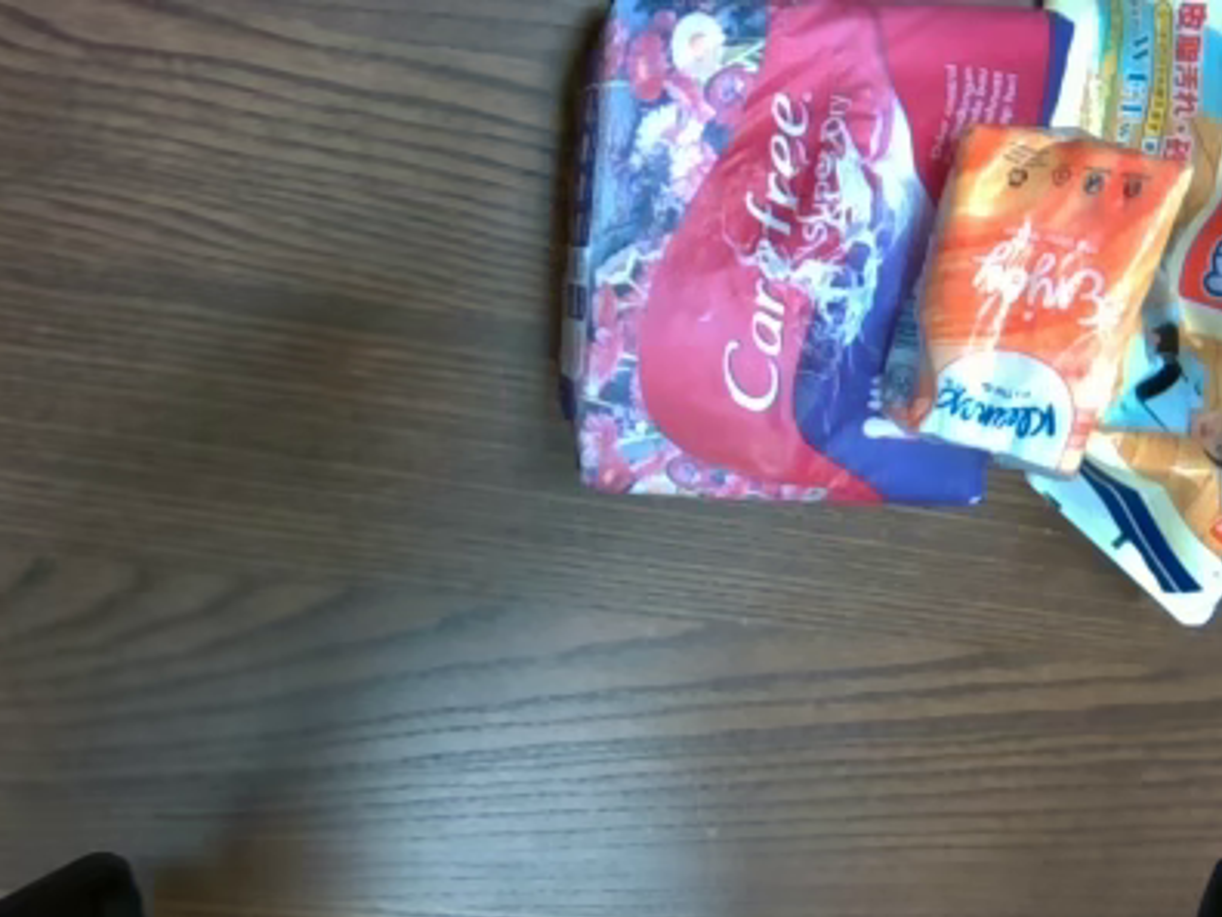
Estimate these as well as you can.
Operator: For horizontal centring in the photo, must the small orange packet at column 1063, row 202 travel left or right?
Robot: Left.
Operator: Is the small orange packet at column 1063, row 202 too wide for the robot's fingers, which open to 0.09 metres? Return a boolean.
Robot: False
